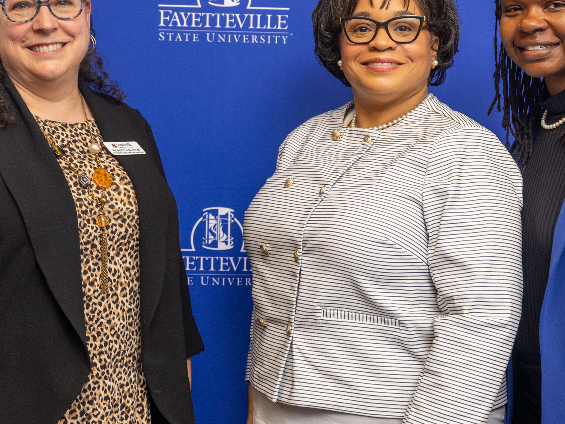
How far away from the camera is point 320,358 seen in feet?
5.10

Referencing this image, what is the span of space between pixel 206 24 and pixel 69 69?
0.76 meters

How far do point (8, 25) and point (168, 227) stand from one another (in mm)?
532

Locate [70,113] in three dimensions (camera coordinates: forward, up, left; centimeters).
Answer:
(162, 20, 44)

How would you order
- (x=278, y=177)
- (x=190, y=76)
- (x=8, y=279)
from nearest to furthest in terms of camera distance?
(x=8, y=279) < (x=278, y=177) < (x=190, y=76)

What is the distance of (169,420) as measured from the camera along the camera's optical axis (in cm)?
165

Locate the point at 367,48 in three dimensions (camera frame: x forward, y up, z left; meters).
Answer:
(1.59, 0.32, -0.17)

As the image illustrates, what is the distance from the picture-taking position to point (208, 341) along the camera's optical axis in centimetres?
235

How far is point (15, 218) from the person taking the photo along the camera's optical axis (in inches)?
57.0

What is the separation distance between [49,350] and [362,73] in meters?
0.80

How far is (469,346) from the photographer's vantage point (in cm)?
148

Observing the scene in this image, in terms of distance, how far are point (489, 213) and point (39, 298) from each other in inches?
33.0

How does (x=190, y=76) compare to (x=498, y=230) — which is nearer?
(x=498, y=230)

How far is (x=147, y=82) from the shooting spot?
7.35ft

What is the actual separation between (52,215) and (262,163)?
95 centimetres

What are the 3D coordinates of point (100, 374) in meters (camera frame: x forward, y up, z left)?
(1.53, -0.31, 0.35)

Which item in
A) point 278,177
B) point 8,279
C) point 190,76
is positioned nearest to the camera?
point 8,279

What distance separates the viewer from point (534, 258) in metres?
1.64

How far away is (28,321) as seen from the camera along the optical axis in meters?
1.47

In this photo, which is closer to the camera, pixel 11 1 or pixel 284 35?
pixel 11 1

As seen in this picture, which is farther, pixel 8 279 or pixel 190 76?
pixel 190 76

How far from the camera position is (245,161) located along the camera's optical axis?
91.1 inches

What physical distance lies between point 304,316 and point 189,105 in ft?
2.98
